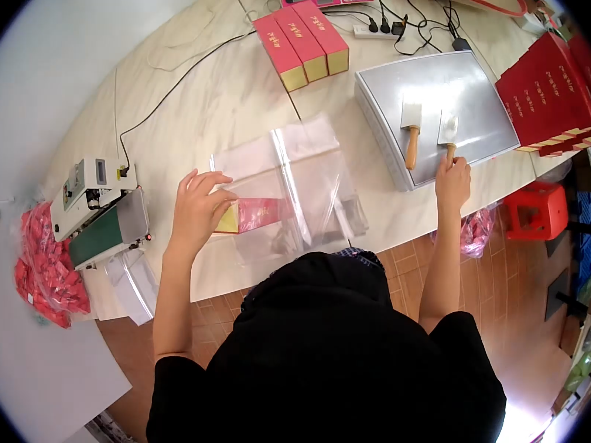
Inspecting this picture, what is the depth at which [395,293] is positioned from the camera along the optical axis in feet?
4.296

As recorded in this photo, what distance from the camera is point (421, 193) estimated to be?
57.2cm

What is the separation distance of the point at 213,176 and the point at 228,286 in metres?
0.469

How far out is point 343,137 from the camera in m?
0.591

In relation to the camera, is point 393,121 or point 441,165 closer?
point 441,165

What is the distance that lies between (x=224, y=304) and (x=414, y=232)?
137.7cm

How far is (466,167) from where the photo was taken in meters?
0.354

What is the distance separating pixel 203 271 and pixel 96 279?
705 millimetres

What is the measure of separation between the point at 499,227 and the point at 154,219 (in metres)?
2.017

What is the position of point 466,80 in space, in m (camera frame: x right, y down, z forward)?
(0.464, -0.384, 0.393)

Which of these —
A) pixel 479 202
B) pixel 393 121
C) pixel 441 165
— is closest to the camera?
pixel 441 165

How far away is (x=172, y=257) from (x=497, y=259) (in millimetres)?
1860

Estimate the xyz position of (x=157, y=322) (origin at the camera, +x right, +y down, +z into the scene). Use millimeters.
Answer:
(-231, 169, 302)

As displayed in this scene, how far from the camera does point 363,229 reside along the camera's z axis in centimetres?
61.3

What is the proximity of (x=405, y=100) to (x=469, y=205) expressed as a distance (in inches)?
14.04

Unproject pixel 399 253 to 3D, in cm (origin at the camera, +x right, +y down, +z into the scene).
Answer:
(62.7, 19.2, 126.6)

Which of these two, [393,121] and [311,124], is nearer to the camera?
[393,121]

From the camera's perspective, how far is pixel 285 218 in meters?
0.639

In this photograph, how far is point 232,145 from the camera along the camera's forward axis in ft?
2.148

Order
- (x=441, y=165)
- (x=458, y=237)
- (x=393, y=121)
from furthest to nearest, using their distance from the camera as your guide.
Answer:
(x=393, y=121) > (x=441, y=165) > (x=458, y=237)

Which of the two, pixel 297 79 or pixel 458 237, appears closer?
pixel 458 237

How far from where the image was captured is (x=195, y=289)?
719mm

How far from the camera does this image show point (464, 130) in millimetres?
407
